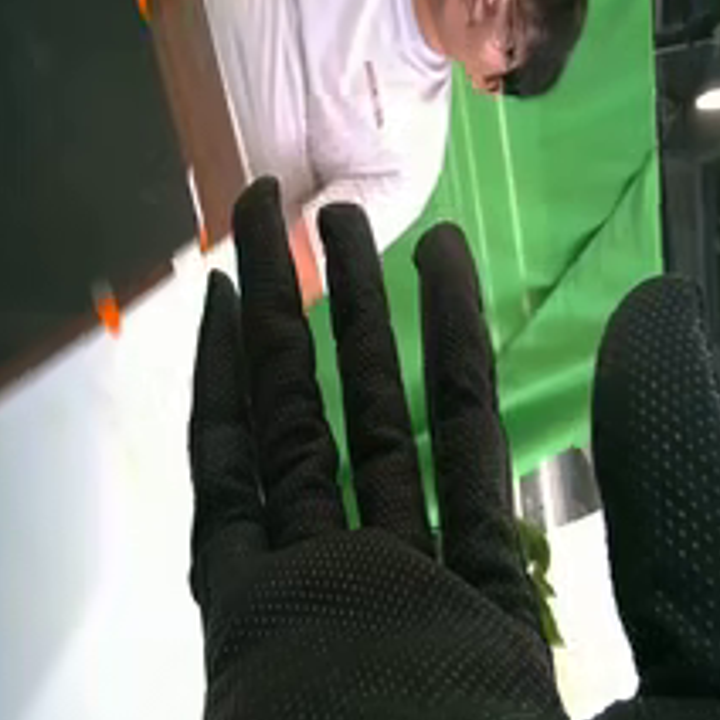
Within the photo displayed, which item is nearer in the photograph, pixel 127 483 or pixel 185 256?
pixel 127 483

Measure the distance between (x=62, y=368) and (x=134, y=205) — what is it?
0.094 m

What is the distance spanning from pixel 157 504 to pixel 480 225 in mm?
1420

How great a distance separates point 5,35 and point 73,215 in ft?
0.170

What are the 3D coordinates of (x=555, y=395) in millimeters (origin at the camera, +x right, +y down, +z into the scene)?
(778, 80, 1522)

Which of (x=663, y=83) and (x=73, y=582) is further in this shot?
(x=663, y=83)

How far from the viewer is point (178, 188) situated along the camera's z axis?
0.314m

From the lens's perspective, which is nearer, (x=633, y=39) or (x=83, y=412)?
(x=83, y=412)

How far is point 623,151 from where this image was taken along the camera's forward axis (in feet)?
4.624

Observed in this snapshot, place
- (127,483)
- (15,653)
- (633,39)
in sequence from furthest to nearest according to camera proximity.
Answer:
(633,39) > (127,483) > (15,653)

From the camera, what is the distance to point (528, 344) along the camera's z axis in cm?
151.1

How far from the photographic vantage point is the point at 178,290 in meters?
0.294

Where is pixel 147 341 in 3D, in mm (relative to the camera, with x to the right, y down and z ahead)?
(-139, -7, 251)

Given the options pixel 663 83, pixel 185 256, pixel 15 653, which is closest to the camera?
pixel 15 653

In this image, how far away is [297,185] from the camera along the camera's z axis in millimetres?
751

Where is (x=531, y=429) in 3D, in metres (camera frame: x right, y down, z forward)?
(0.699, 0.160, 1.557)

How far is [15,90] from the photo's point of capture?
18.7 centimetres

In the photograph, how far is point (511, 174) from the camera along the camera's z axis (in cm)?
145.7

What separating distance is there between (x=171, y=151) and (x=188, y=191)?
2.3cm

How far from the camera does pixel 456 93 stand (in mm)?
1437

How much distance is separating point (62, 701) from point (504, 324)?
1.523 metres

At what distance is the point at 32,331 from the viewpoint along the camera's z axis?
0.579ft

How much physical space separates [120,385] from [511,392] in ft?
4.965
